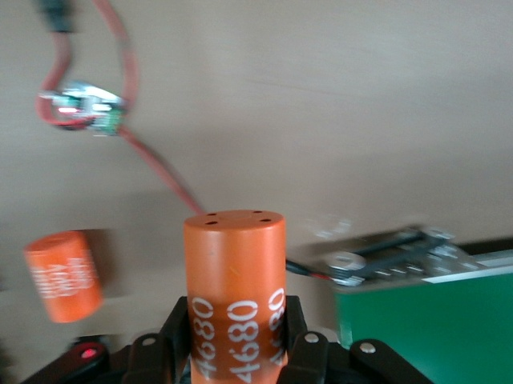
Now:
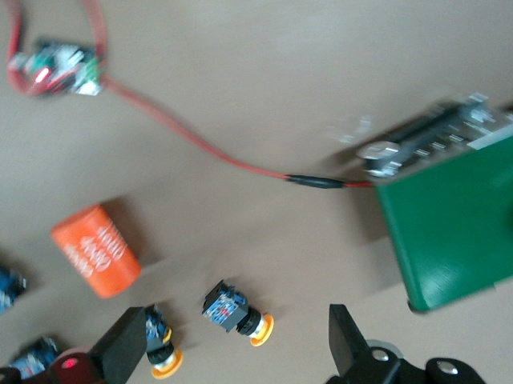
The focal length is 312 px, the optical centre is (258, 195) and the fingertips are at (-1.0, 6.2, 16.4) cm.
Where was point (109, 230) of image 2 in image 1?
[83, 262]
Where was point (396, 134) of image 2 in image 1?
[367, 247]
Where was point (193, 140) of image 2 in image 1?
[185, 199]
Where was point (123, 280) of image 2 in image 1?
[81, 311]
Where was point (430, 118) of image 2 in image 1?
[400, 240]
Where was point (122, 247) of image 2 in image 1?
[91, 280]
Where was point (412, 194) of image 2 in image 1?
[367, 307]
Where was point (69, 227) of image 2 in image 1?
[43, 252]
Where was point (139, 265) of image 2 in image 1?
[101, 297]
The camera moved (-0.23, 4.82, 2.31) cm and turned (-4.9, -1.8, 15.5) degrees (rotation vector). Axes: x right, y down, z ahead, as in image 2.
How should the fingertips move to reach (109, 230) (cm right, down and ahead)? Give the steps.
In image 1: (83, 262)
Lens distortion: small
Corrected for the turn = (83, 262) rotated by (4.9, 1.8, -15.5) degrees = (119, 275)
Parallax in y = 275 - 230 = 45 px
Pixels from centre = 275 - 195 = 80 px
Depth = (focal length * move down - pixels from centre * move ahead) / parallax = (312 * 4.82 - 80 * 2.31) / 45 = (1503.84 - 184.8) / 45 = 1319.04 / 45 = 29.3 cm
Right of the camera ≈ -14.2 cm
Down from the camera ≈ 3.4 cm
Offset = (right, down, depth) - fingertips = (-14.2, 3.4, 29.3) - (-1.0, 6.2, 16.4) = (-13.2, -2.8, 12.9) cm
Would closing now pinch that exact spot? no
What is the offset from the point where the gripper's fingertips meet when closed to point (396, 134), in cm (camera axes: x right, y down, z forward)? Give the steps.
In image 1: (367, 247)
Lens distortion: small
Corrected for the turn = (367, 247) rotated by (4.9, 1.8, -15.5) degrees = (384, 188)
Parallax in y = 188 - 134 = 54 px
Pixels from centre = 188 - 195 = -7 px
Depth = (focal length * move down - pixels from centre * move ahead) / parallax = (312 * 4.82 - (-7) * 2.31) / 54 = (1503.84 - (-16.17)) / 54 = 1520.01 / 54 = 28.1 cm
Right of the camera = (x - centre x) * depth / focal length = (396 - 258) * 28.1 / 312 = 12.4 cm
Down from the camera = (y - centre y) * depth / focal length = (134 - 195) * 28.1 / 312 = -5.5 cm
Offset = (right, down, depth) - fingertips = (12.4, -5.5, 28.1) - (-1.0, 6.2, 16.4) = (13.4, -11.7, 11.7) cm
Would closing now pinch that exact spot? no
